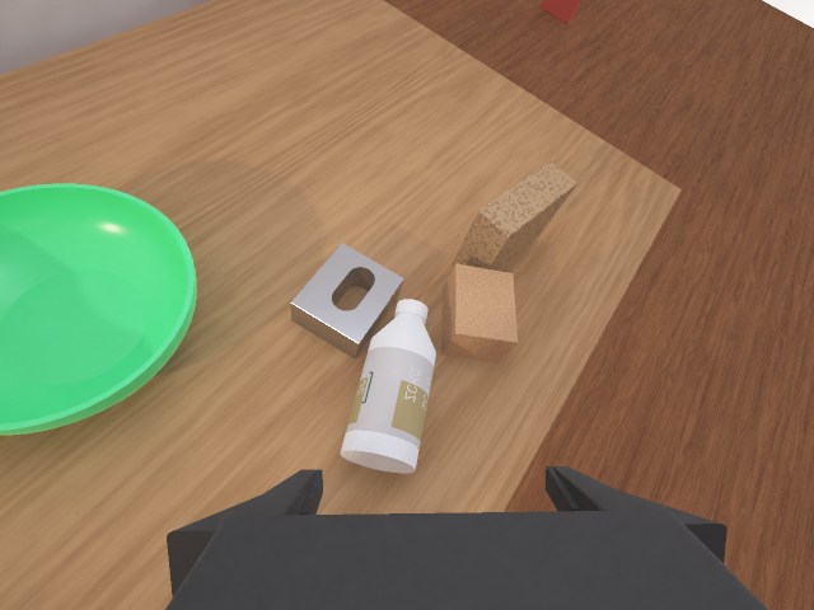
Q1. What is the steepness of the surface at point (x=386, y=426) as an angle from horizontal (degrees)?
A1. 5

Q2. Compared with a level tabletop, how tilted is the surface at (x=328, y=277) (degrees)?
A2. 0

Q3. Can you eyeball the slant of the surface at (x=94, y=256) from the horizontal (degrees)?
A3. 27

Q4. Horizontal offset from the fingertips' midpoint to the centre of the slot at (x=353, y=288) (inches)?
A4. 7.4

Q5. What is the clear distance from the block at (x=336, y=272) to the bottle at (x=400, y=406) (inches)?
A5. 0.2

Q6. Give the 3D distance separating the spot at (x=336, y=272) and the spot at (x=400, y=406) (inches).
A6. 5.7

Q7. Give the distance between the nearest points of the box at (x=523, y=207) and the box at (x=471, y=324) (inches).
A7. 0.3

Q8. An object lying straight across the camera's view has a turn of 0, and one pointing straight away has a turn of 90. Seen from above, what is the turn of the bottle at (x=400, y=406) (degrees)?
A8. 79

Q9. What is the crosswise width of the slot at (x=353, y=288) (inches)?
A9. 1.0

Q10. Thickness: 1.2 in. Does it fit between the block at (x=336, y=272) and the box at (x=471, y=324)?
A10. Yes.

